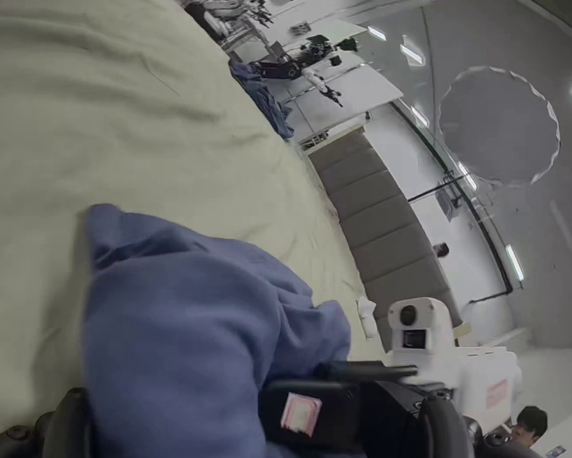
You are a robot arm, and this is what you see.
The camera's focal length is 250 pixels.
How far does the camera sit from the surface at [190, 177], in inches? 6.7
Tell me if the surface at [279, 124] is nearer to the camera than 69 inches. Yes.
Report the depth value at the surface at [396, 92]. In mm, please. 2630
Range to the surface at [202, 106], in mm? 267
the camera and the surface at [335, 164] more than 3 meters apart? No.
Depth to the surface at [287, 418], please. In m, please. 0.098
